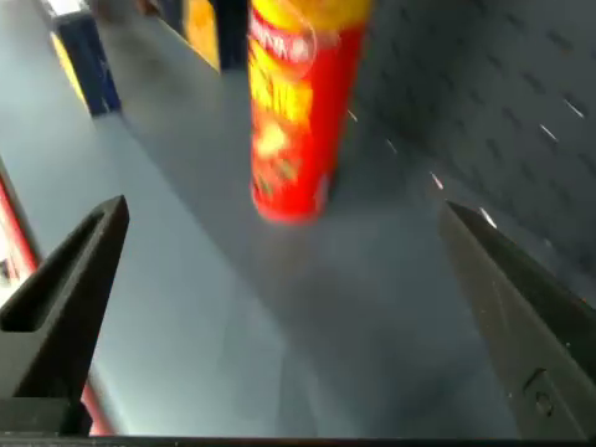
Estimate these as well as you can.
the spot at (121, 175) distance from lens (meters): 0.38
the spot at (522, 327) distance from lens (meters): 0.09
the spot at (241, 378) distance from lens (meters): 0.27
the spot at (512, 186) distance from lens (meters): 0.30
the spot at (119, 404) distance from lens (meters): 0.26
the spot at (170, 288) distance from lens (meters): 0.31
